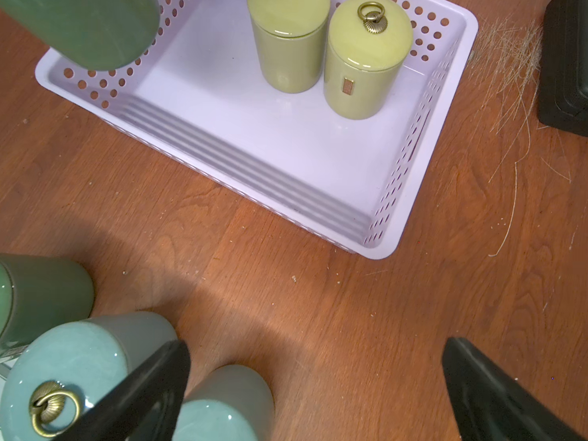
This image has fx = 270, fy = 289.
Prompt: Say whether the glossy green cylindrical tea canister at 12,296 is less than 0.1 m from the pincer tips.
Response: No

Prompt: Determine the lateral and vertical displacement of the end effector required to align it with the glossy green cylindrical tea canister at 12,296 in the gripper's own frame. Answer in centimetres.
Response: Shift 21.6 cm to the left and 5.0 cm down.

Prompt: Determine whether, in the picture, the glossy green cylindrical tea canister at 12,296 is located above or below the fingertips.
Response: In the picture, the glossy green cylindrical tea canister at 12,296 is above the fingertips.

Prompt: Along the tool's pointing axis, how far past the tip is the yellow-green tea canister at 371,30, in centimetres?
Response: About 21.5 cm, forward only.

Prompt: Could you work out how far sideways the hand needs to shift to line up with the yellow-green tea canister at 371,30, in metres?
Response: I'd say 0.044 m to the right.

